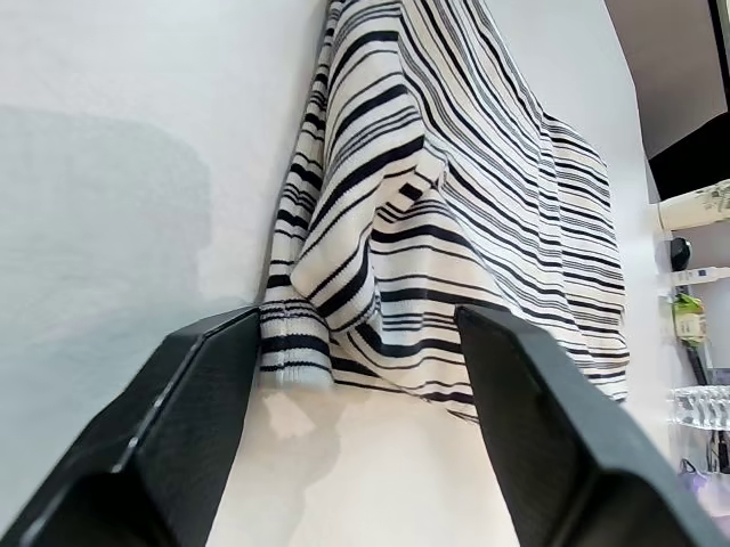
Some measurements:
In this photo, does the shirt located at (341, 285) lie less than 2.3 in from the point the shot was taken from? No
In this photo, does the spot at pixel (292, 375) lie less than 9 in from the point the shot was taken from? Yes
In this photo, does the spot at pixel (300, 196) lie less than 2 in from the point the shot was taken from? No
In this photo, does the spot at pixel (434, 98) lie less than 3 in from the point the shot was taken from? No
In this photo, does the spot at pixel (282, 423) lie less than 2 in from the point the shot was taken from? No
In this photo, does the spot at pixel (585, 219) lie less than 20 in from the point the shot was taken from? Yes
Compute the norm of the vector from the shirt located at (341, 285) to the spot at pixel (300, 196). Measure in inches. About 1.3 in.
What distance separates the spot at pixel (386, 464) from the camera, in inches? It's about 4.9 in away.
